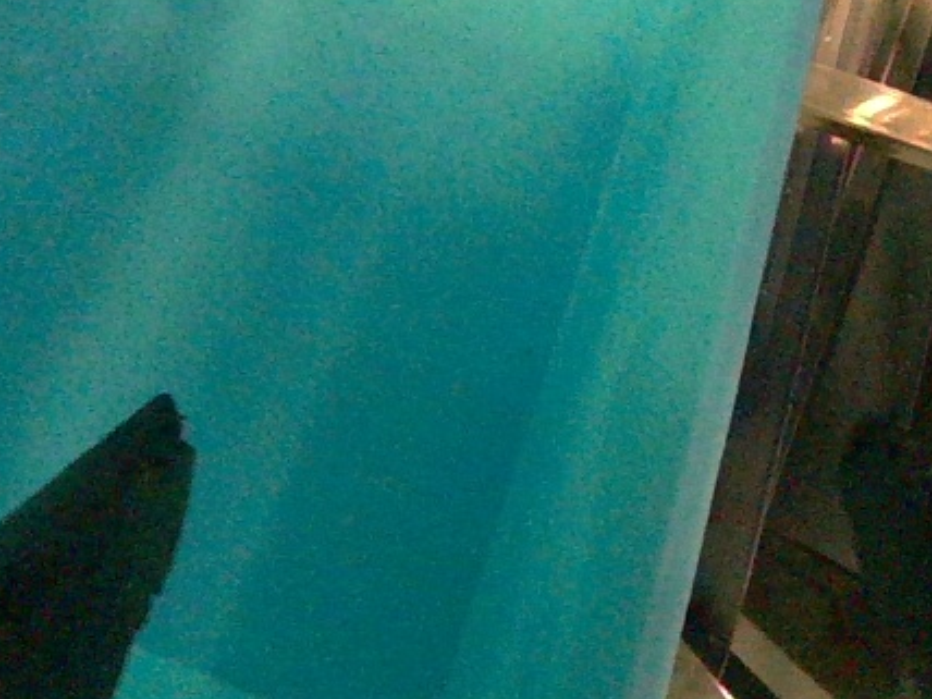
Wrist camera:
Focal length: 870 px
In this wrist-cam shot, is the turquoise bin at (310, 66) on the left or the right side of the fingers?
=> Left.
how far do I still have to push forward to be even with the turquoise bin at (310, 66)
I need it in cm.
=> 12.1 centimeters.
